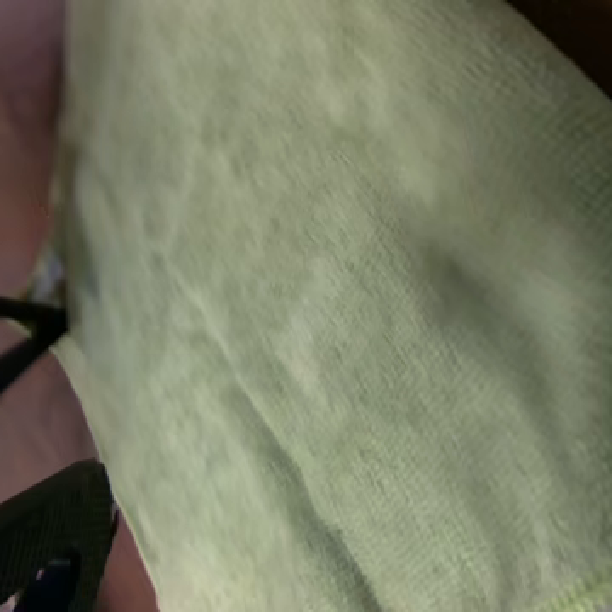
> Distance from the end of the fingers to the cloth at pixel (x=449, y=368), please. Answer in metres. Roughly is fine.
0.04 m
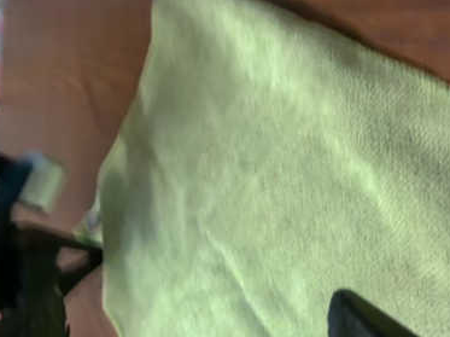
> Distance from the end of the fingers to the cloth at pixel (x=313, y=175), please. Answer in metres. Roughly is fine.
0.12 m
